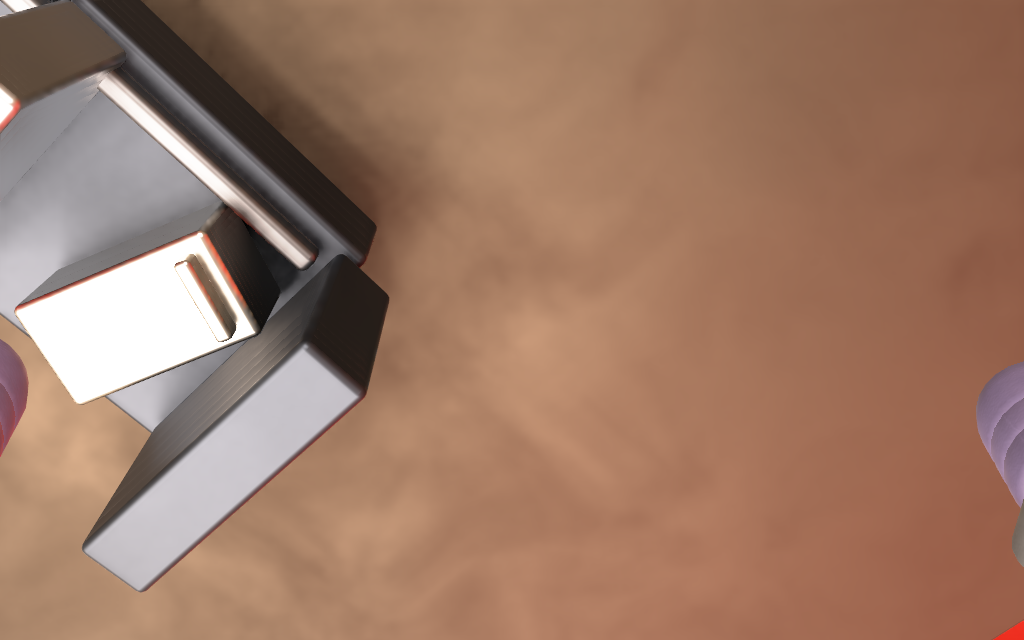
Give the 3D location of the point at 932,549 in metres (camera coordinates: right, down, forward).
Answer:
(0.138, 0.075, 0.320)

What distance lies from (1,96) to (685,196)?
0.170m

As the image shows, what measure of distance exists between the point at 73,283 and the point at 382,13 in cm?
10.0

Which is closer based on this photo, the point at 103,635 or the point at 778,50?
the point at 778,50

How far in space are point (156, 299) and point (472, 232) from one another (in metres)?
0.089

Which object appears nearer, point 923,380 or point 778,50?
point 778,50

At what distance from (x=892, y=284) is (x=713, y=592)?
118mm

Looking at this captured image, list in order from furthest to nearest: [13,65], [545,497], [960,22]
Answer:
1. [545,497]
2. [960,22]
3. [13,65]

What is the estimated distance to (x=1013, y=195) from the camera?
272 mm

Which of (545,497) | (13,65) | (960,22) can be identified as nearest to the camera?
(13,65)

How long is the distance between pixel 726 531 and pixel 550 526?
57 mm

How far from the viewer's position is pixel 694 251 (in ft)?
0.908

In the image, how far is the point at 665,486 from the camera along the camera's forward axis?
1.012ft

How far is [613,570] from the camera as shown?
1.054 feet

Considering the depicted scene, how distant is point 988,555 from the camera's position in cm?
32.2

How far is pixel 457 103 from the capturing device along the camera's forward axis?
259 mm

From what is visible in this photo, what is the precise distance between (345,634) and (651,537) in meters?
0.109

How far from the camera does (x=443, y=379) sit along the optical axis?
29.2cm

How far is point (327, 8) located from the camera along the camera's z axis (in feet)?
0.814

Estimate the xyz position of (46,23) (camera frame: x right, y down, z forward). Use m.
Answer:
(-0.096, -0.061, 0.201)

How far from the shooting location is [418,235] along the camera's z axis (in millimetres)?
273

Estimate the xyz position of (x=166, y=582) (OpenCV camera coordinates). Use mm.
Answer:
(-113, 86, 320)

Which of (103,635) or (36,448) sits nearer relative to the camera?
(36,448)
